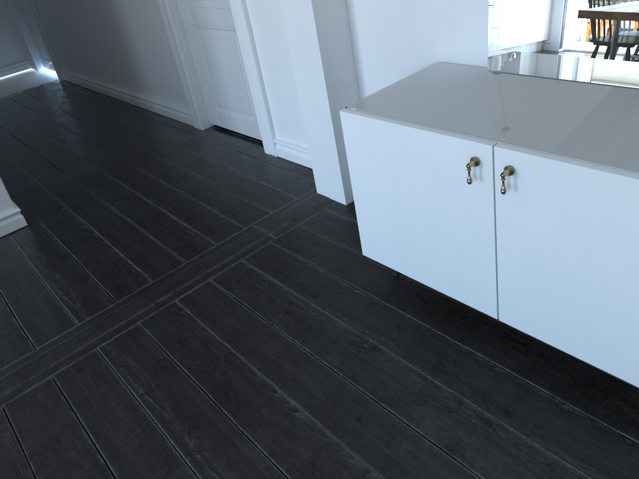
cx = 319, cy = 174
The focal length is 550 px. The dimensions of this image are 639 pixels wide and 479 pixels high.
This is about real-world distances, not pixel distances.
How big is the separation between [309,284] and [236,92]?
69.9 inches

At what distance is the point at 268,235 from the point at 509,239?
1335 mm

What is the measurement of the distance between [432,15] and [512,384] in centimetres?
134

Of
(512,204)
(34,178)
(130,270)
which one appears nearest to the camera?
(512,204)

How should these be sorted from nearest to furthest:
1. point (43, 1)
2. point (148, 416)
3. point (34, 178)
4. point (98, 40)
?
point (148, 416)
point (34, 178)
point (98, 40)
point (43, 1)

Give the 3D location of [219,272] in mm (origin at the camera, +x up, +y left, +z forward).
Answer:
(-435, 441, 2434)

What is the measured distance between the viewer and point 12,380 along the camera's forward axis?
2.04 meters

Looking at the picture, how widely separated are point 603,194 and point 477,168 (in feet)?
1.12

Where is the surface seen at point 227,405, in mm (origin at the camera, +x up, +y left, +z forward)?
(-747, 297, 1771)

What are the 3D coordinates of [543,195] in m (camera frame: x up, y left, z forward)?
(-0.06, -0.58, 1.41)

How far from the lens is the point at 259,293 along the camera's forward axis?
7.40 ft

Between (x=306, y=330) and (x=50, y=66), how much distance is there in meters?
6.15

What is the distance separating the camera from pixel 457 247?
68.5 inches

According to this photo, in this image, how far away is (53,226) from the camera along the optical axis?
311 cm

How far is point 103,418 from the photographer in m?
1.81

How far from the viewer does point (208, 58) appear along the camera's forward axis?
373cm

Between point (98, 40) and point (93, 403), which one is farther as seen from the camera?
point (98, 40)

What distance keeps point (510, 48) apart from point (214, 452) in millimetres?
1605

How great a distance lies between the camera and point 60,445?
1.75m

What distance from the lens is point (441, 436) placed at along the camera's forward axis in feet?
5.07

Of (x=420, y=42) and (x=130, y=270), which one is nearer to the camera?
(x=420, y=42)

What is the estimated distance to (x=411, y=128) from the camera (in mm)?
1667

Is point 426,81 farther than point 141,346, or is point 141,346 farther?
point 426,81
